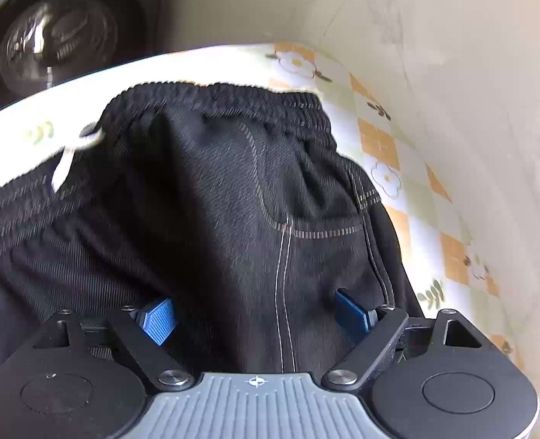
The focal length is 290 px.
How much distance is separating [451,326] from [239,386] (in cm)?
7.6

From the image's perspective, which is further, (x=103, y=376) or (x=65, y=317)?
(x=65, y=317)

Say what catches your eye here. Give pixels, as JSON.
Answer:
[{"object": "waistband", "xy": [223, 99]}, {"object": "washer", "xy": [58, 37]}]

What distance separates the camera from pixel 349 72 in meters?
0.380

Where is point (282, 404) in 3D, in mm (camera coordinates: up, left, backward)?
(-39, -3, -51)

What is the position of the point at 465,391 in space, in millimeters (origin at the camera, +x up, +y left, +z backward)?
(-39, -46, -46)

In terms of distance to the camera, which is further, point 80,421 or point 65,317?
point 65,317

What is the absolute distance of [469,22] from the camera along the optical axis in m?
0.213

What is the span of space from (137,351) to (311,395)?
0.048 m

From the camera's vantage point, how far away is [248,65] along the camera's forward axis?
0.995ft

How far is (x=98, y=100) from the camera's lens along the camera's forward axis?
0.215 metres

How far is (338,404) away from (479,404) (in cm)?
3.4

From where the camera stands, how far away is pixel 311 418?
4.7 cm

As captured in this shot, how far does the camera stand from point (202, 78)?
0.881 feet

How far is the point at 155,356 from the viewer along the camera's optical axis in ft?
0.219

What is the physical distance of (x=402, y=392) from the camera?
51 millimetres

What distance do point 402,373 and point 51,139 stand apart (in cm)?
27.4
